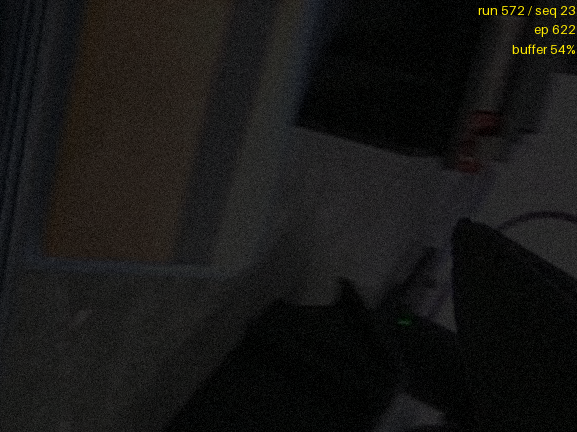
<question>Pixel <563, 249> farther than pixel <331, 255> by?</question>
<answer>about 41.2 cm</answer>
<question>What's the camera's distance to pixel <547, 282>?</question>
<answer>about 11.2 cm</answer>
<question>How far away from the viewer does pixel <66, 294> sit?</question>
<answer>about 27.3 cm</answer>
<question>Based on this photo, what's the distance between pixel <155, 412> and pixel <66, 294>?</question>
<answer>about 12.2 cm</answer>
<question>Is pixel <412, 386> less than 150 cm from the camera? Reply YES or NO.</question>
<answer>YES</answer>
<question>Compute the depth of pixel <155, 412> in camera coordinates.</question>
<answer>about 37.9 cm</answer>
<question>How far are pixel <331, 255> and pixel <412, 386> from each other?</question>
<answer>about 21.7 cm</answer>
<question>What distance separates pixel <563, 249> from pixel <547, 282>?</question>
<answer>about 86.5 cm</answer>
